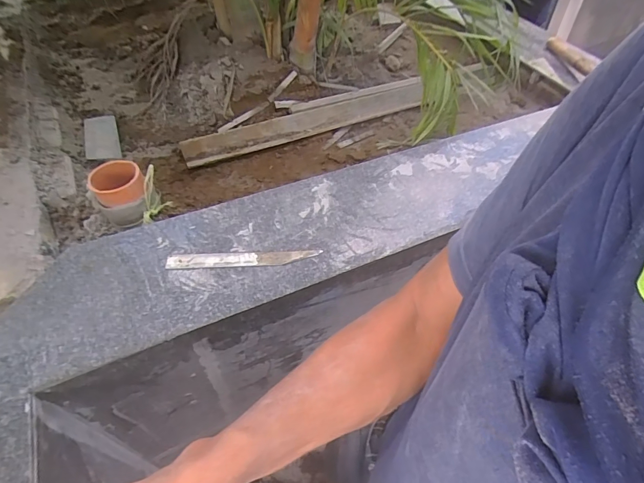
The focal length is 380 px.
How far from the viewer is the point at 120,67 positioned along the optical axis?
1200 mm

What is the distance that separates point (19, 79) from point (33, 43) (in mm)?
288

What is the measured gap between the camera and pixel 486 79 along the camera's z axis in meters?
1.142

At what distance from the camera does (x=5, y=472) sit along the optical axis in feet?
1.310

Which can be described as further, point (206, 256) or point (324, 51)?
point (324, 51)

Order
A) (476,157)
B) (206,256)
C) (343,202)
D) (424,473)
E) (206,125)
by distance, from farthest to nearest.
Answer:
(206,125) → (476,157) → (343,202) → (206,256) → (424,473)

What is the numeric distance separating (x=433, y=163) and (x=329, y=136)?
0.304m

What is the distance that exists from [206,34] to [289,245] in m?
0.744

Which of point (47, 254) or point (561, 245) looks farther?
point (47, 254)

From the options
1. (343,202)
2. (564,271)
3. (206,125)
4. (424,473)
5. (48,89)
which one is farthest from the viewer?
(48,89)

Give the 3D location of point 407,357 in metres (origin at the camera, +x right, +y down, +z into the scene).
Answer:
(0.073, 0.100, 0.330)

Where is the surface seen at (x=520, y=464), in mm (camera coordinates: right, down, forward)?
(57, 64, 111)

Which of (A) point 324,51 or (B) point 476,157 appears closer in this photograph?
(B) point 476,157

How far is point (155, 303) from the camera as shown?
0.531 m

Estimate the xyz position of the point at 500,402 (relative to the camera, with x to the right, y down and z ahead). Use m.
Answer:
(0.064, 0.058, 0.138)

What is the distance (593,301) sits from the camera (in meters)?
0.111

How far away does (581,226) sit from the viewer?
0.432 feet

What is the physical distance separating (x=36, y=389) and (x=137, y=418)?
0.692 ft

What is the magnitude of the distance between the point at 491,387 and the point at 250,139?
84.7 centimetres

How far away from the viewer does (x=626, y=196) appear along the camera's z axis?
122 millimetres

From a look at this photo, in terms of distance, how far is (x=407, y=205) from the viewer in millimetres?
668

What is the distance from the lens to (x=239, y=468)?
0.283 meters

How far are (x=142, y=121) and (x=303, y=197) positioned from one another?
60.0cm
